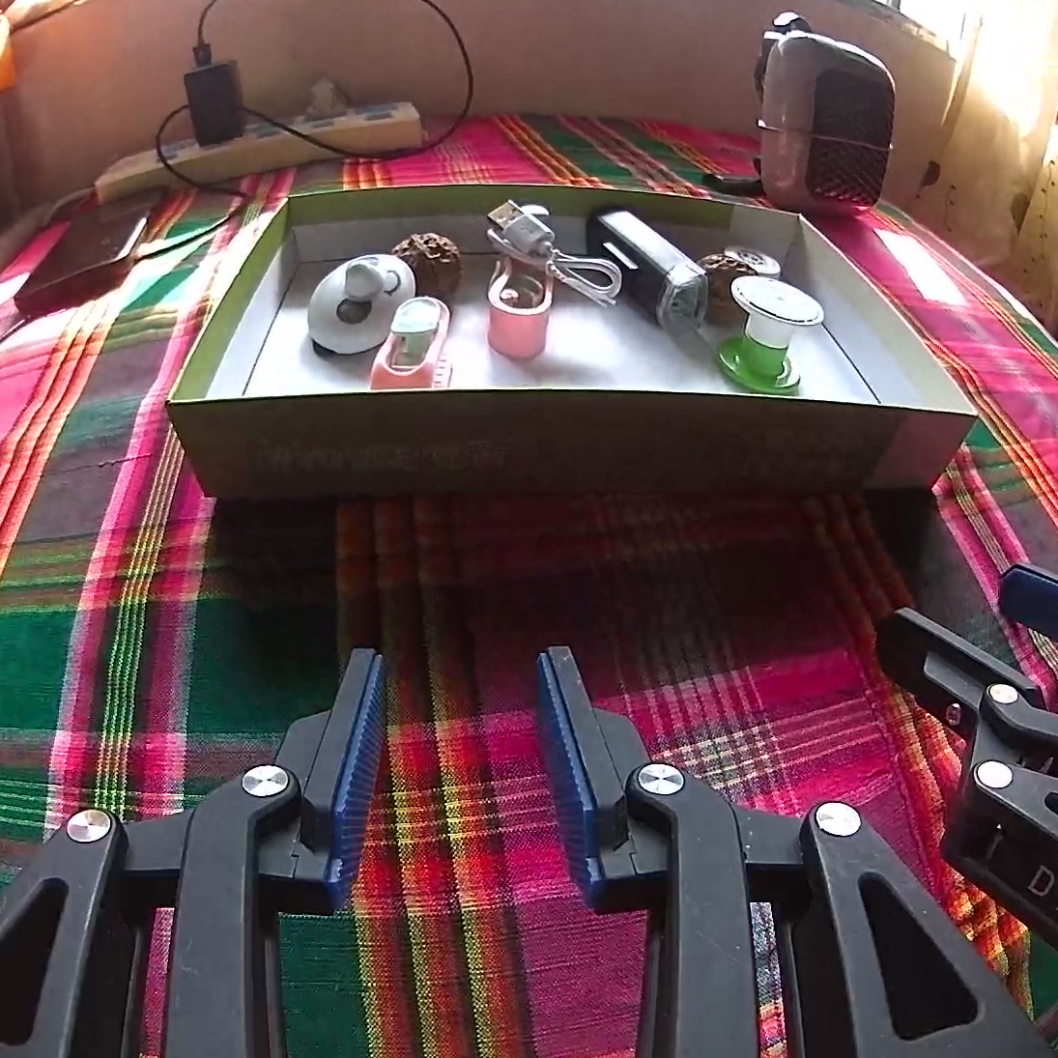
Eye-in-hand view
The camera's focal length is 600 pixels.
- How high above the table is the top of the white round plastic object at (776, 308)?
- 34 mm
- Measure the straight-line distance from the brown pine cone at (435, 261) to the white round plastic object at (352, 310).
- 40 mm
